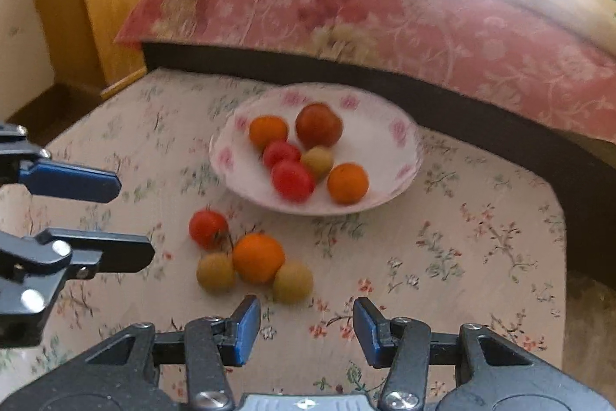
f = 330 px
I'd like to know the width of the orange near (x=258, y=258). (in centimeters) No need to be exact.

3 centimeters

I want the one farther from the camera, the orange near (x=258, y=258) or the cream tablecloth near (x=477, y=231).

The cream tablecloth

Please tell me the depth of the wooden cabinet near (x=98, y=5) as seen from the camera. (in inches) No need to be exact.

21 inches

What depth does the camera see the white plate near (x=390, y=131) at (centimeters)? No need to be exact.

29 centimeters

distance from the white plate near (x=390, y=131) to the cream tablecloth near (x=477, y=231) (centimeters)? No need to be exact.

12 centimeters

